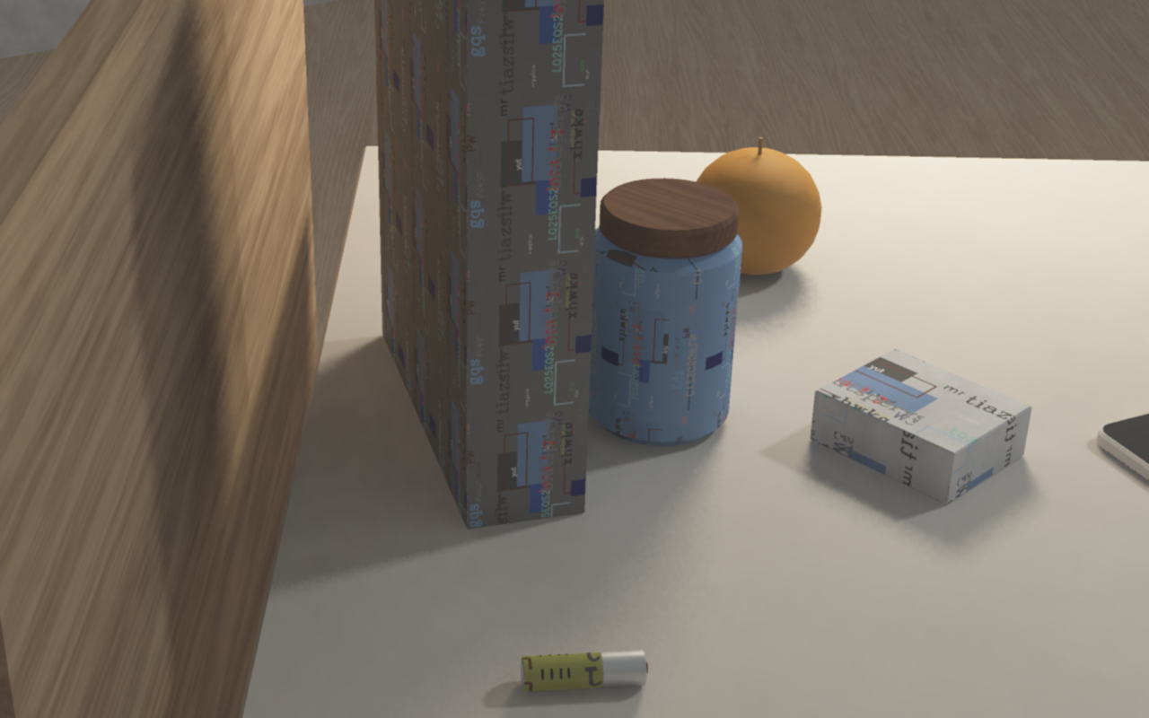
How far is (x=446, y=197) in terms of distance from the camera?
0.797 m

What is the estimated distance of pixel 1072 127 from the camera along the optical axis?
3.701 meters

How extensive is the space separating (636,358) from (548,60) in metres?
0.191

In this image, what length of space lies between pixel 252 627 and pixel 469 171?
38.2cm

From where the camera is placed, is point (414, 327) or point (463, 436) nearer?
point (463, 436)

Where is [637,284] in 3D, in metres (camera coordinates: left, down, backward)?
(-0.030, -0.036, -0.861)

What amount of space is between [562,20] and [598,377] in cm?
22.5

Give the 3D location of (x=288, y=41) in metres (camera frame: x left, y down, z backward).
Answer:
(0.180, -0.200, -1.140)

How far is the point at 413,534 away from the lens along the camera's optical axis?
83.1 cm

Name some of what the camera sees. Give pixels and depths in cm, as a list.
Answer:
- box (920, 424): 87.5 cm

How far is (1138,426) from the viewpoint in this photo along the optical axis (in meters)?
0.921

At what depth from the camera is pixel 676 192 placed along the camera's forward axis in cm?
89.0

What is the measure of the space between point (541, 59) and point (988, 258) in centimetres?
46.8

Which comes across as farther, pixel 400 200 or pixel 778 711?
pixel 400 200

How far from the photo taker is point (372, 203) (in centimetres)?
116.4

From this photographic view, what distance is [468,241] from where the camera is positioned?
76.6cm

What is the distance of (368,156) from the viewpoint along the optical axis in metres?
1.233
